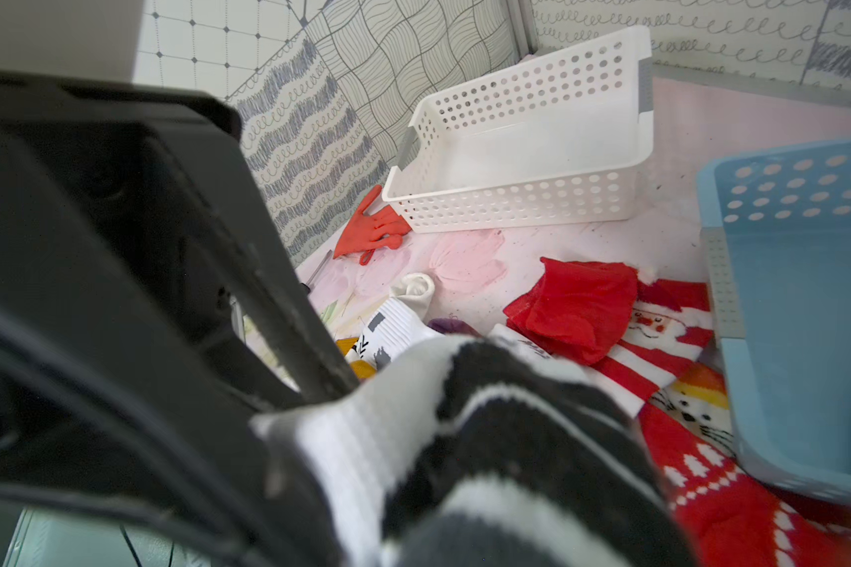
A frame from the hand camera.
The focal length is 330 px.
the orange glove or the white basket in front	the white basket
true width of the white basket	30.3 cm
